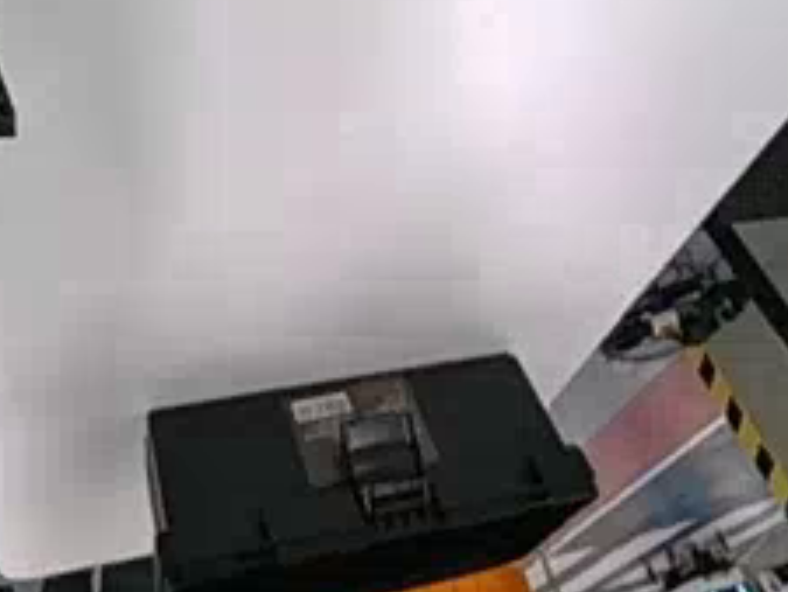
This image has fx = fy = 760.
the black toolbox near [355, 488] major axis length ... 13.5 in.
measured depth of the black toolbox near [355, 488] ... 22.4 in.
